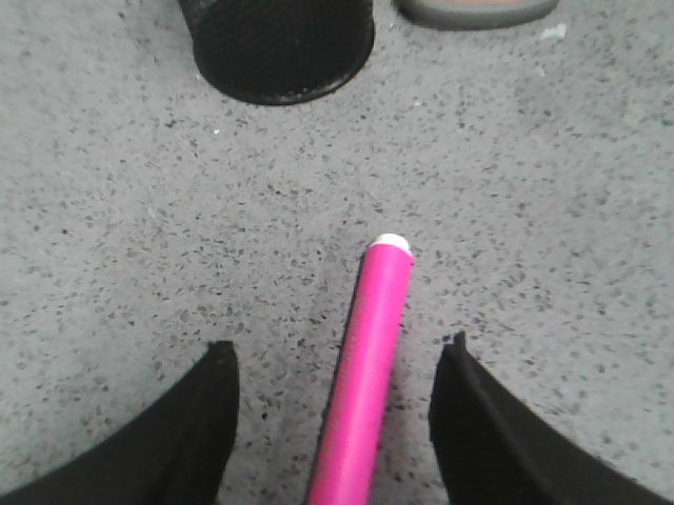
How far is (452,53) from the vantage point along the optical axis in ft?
0.747

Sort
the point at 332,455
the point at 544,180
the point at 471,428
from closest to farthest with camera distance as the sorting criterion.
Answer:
the point at 471,428 < the point at 332,455 < the point at 544,180

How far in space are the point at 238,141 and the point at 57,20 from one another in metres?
0.126

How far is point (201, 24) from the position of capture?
211 millimetres

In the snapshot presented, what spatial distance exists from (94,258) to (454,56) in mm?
169

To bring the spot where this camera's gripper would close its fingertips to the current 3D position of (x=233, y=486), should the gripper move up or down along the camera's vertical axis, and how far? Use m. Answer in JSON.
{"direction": "down", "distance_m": 0.043}

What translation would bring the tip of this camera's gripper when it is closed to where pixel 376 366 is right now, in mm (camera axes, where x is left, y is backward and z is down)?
(-12, -39, 7)

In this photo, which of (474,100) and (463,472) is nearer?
(463,472)

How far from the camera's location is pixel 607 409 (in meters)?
0.158

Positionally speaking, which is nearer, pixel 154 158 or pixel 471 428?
pixel 471 428

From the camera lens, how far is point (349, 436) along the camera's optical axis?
0.146 meters

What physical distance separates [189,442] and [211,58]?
18.1cm

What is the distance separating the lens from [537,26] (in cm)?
23.1

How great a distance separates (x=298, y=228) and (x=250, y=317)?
0.037 meters

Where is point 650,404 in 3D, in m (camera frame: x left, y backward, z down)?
(-0.094, -0.158, 0.052)

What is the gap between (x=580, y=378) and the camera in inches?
6.42

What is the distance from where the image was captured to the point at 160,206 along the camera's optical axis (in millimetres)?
203

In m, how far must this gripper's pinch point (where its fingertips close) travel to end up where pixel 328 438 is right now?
0.043

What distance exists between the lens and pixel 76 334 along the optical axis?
0.181 m

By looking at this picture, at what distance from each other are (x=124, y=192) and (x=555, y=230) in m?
0.164

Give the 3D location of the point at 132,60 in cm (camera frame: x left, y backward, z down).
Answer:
(9.5, -24.1, -7.9)

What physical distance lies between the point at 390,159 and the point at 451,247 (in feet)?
0.145

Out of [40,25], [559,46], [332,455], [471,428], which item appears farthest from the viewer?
[40,25]

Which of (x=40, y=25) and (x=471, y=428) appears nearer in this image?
(x=471, y=428)

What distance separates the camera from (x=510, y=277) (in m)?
0.180

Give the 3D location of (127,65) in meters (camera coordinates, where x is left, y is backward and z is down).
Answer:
(0.096, -0.240, -0.076)

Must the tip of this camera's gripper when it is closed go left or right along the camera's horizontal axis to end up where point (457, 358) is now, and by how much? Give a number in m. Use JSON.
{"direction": "right", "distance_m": 0.025}
